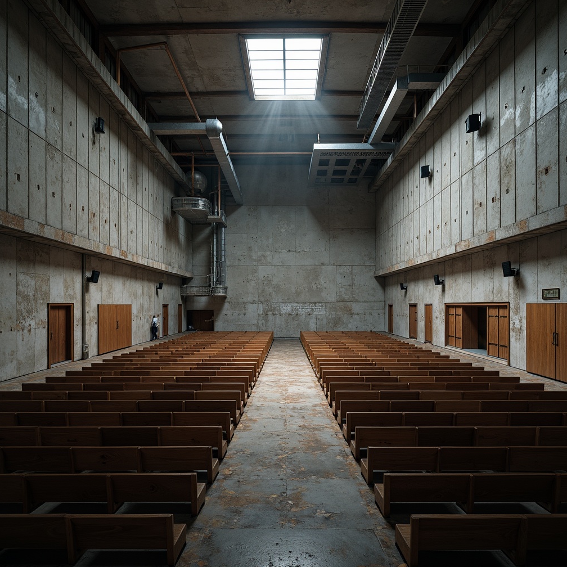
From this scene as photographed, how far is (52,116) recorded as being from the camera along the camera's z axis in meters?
10.9

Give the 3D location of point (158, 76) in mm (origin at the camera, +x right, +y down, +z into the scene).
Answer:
(-5244, -8689, 16819)

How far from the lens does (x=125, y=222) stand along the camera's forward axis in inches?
632

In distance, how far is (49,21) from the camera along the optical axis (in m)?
10.2

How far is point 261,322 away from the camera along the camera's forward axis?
26319 mm

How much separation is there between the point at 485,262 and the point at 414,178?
7.03 meters

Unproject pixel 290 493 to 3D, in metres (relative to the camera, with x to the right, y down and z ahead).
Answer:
(0.07, 2.01, 3.84)

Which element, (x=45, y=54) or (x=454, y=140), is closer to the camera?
(x=45, y=54)

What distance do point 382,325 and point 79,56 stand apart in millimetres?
21322

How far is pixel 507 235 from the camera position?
10498mm

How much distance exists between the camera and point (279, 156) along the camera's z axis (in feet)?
84.4

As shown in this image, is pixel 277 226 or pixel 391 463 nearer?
pixel 391 463

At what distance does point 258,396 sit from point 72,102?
1037cm

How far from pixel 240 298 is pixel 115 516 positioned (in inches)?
943

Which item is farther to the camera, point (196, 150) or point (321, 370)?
point (196, 150)

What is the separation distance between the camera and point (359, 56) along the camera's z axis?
15455 mm

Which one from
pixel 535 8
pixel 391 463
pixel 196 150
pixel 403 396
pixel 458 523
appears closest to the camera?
pixel 458 523

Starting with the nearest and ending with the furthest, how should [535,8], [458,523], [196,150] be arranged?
[458,523]
[535,8]
[196,150]

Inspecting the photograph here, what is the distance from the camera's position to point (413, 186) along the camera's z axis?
62.4ft

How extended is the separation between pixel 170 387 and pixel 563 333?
883cm

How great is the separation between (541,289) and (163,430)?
32.6ft

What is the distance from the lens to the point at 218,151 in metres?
19.0

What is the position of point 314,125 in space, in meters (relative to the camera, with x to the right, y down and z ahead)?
(1.67, -8.46, 21.40)
